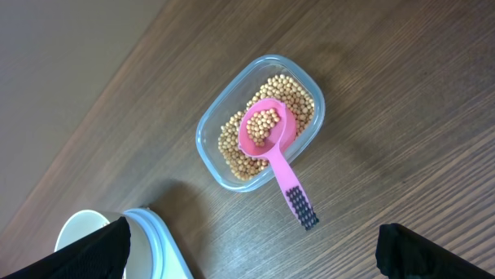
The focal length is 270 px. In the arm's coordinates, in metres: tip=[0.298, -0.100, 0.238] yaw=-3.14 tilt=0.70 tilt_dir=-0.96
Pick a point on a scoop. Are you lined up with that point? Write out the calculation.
Scoop: pixel (279, 163)
Going straight down, the gripper lands at: (348, 192)
Offset right in the picture: about -0.058 m
Offset up in the picture: about 0.033 m
Picture right, in the arm's axes = (cos(yaw), sin(yaw)) = (cos(-3.14), sin(-3.14)) = (-1.000, -0.002)
Picture up, in the arm's axes = (-sin(yaw), cos(yaw)) = (0.002, -1.000)
Move = offset right * picture right + offset up * picture up = -0.058 * (-1.000, -0.002) + 0.033 * (0.002, -1.000) = (0.058, -0.033) m
Target = tip + move = (0.298, -0.100) + (0.058, -0.033) = (0.356, -0.133) m
Length of the move = sqrt(0.058^2 + (-0.033)^2) = 0.067 m
Lined up (within 0.02 m)? 0.067 >= 0.02, so no
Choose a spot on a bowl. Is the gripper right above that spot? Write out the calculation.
Bowl: pixel (270, 65)
Going straight down, the gripper lands at: (348, 192)
Offset right in the picture: about -0.075 m
Offset up in the picture: about 0.149 m
Picture right, in the arm's axes = (cos(yaw), sin(yaw)) = (cos(-3.14), sin(-3.14)) = (-1.000, -0.002)
Picture up, in the arm's axes = (-sin(yaw), cos(yaw)) = (0.002, -1.000)
Move = offset right * picture right + offset up * picture up = -0.075 * (-1.000, -0.002) + 0.149 * (0.002, -1.000) = (0.075, -0.149) m
Target = tip + move = (0.298, -0.100) + (0.075, -0.149) = (0.373, -0.249) m
Length of the move = sqrt(0.075^2 + (-0.149)^2) = 0.167 m
Lined up (within 0.02 m)? 0.167 >= 0.02, so no
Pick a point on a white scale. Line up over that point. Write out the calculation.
White scale: pixel (171, 272)
Going straight down, the gripper lands at: (348, 192)
Offset right in the picture: about -0.259 m
Offset up in the picture: about -0.130 m
Picture right, in the arm's axes = (cos(yaw), sin(yaw)) = (cos(-3.14), sin(-3.14)) = (-1.000, -0.002)
Picture up, in the arm's axes = (-sin(yaw), cos(yaw)) = (0.002, -1.000)
Move = offset right * picture right + offset up * picture up = -0.259 * (-1.000, -0.002) + (-0.130) * (0.002, -1.000) = (0.259, 0.131) m
Target = tip + move = (0.298, -0.100) + (0.259, 0.131) = (0.557, 0.031) m
Length of the move = sqrt(0.259^2 + 0.131^2) = 0.290 m
Already lined up (within 0.02 m)? 0.290 >= 0.02, so no
